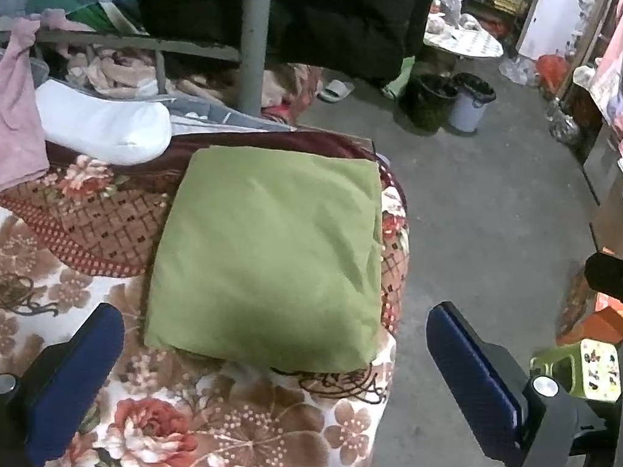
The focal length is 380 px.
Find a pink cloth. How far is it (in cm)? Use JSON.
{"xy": [19, 158], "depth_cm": 68.6}
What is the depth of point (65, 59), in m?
0.800
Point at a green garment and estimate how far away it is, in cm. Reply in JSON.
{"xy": [266, 270], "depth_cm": 50.6}
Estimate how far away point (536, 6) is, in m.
2.487
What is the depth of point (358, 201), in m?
0.575
